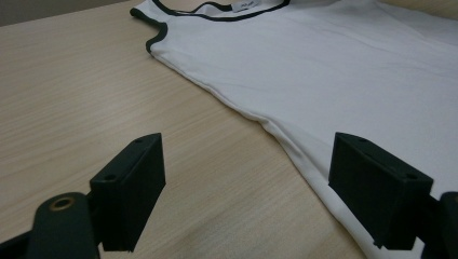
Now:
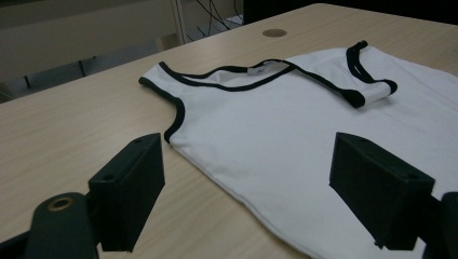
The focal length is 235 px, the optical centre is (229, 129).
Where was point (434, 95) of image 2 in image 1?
[407, 28]
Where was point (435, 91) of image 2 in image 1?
[409, 25]
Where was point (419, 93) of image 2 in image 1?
[393, 26]
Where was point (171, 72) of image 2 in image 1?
[161, 6]
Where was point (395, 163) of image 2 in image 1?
on the gripper
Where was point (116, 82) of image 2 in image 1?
[108, 14]
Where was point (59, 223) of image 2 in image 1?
on the gripper
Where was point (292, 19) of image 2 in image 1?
out of view
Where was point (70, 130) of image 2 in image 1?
[61, 44]
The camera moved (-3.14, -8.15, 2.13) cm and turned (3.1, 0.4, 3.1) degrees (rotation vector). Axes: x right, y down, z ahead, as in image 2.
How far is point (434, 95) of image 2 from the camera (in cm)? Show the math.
Match in image 1: (407, 28)
Lens distortion: small
Corrected for the turn = (407, 28) rotated by (-3.1, -0.4, -3.1) degrees = (395, 34)
Parallax in y = 34 − 95 = -61 px
Pixels from centre = 34 − 129 = -95 px
Depth = (focal length × move down − pixels from centre × move ahead) ÷ parallax = (235 × (-8.15) − (-95) × 2.13) ÷ (-61) = (-1915.25 − (-202.35)) ÷ (-61) = -1712.9 ÷ (-61) = 28.1 cm
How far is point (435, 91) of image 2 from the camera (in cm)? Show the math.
Match in image 1: (409, 25)
Lens distortion: small
Corrected for the turn = (409, 25) rotated by (-3.1, -0.4, -3.1) degrees = (397, 31)
Parallax in y = 31 − 91 = -60 px
Pixels from centre = 31 − 129 = -98 px
Depth = (focal length × move down − pixels from centre × move ahead) ÷ parallax = (235 × (-8.15) − (-98) × 2.13) ÷ (-60) = (-1915.25 − (-208.74)) ÷ (-60) = -1706.51 ÷ (-60) = 28.4 cm
